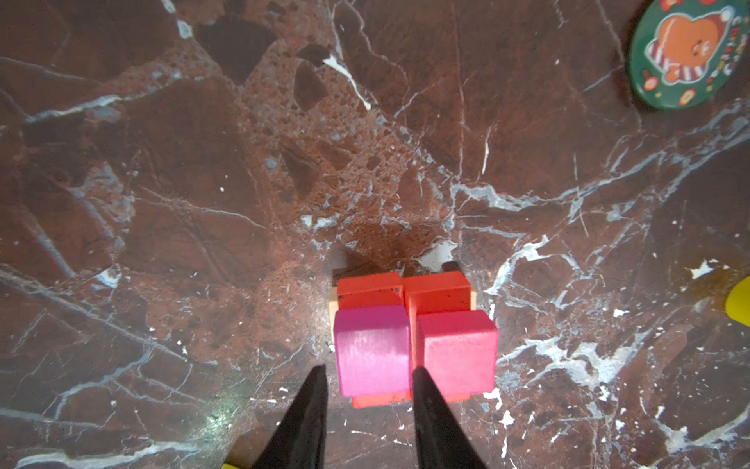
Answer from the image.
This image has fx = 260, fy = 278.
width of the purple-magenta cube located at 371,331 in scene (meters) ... 0.030
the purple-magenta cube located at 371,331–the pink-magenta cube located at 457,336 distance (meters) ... 0.034
